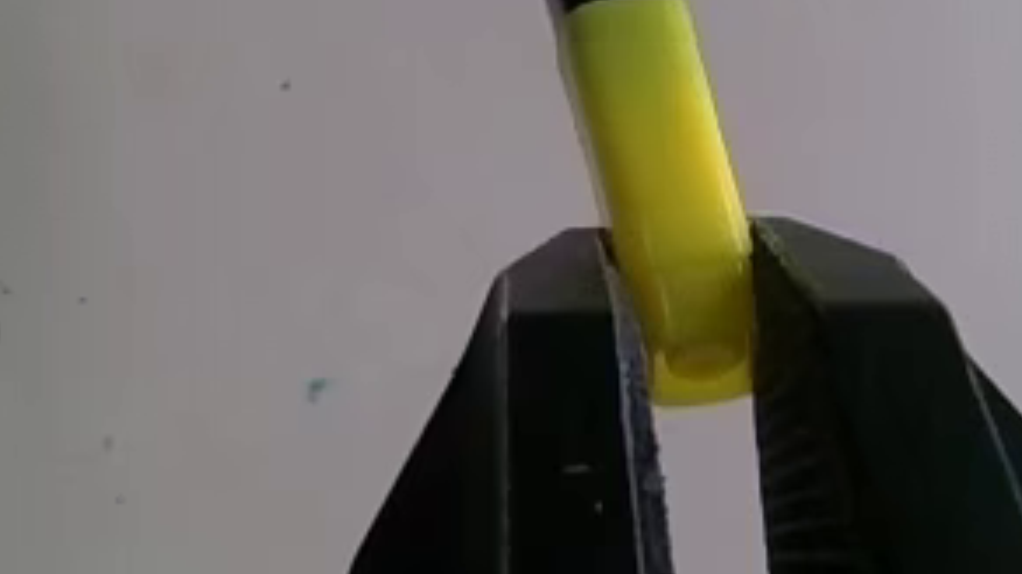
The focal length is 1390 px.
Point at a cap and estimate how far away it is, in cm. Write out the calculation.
Location: (642, 120)
Endpoints: (602, 216), (737, 180)
Apparent size = sqrt((737 - 602)**2 + (216 - 180)**2) = 140 px
True size ~ 1.0 cm
Depth = focal length * true size / apparent size = 1390 * 1.0 / 140 = 9.9 cm
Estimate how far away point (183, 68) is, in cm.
23.6
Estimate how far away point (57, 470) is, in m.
0.19
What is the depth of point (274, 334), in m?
0.21
